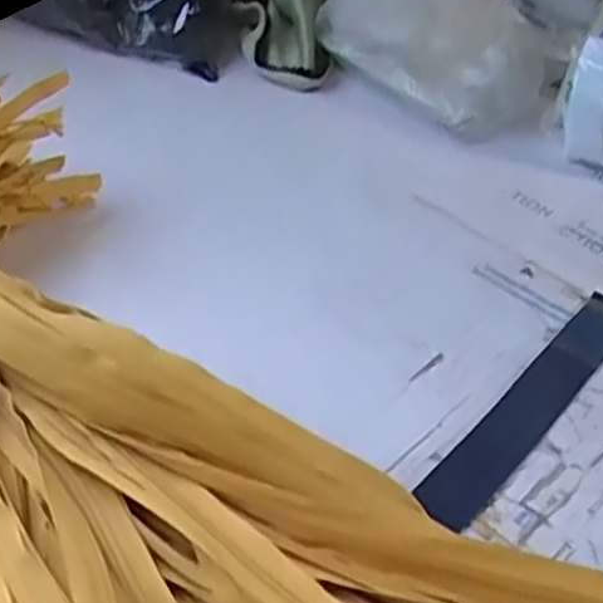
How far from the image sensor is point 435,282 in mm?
652

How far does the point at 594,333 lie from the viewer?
0.60m

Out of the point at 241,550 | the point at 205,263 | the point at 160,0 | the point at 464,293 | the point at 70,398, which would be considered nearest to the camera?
the point at 241,550

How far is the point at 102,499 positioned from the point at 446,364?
9.95 inches

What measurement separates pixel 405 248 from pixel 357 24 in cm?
27.3

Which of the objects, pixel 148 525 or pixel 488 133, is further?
pixel 488 133

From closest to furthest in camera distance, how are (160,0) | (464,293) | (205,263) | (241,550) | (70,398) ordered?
(241,550), (70,398), (464,293), (205,263), (160,0)

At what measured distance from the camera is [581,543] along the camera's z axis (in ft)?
1.61

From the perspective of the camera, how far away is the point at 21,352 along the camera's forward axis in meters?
0.51

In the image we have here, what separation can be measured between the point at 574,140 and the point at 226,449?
1.428 ft

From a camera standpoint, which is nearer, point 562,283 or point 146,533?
point 146,533

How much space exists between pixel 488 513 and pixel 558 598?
0.09m

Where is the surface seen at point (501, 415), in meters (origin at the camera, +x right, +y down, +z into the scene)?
(0.130, 0.074, 0.546)

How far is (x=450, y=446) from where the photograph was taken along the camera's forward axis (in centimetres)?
53.7

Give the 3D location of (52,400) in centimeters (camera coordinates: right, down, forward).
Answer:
(-14.9, 5.9, 51.5)

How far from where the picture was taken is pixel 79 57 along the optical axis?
0.88 m

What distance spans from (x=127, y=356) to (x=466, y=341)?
9.40 inches

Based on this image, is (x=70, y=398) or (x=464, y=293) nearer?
(x=70, y=398)

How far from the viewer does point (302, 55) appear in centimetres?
87.1

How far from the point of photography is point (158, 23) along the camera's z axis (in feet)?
2.85

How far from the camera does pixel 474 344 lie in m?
0.61

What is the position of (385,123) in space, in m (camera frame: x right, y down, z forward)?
(0.077, -0.164, 0.786)

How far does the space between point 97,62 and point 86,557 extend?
23.46 inches
